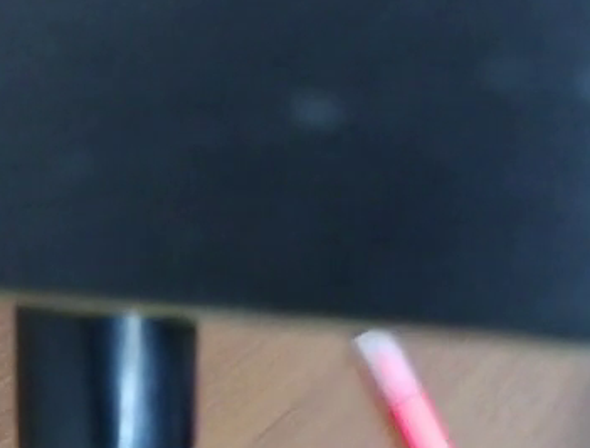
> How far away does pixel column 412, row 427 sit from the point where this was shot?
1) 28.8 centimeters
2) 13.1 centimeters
1)
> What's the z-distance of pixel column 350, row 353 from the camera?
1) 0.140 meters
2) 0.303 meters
2)
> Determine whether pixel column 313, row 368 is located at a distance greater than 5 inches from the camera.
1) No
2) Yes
2)
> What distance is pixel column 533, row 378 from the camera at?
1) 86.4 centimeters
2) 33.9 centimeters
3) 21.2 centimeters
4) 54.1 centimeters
2)
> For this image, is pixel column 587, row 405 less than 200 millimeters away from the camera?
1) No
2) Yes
1)
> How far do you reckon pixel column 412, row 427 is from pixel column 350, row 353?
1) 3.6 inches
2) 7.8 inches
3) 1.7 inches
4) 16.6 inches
3)
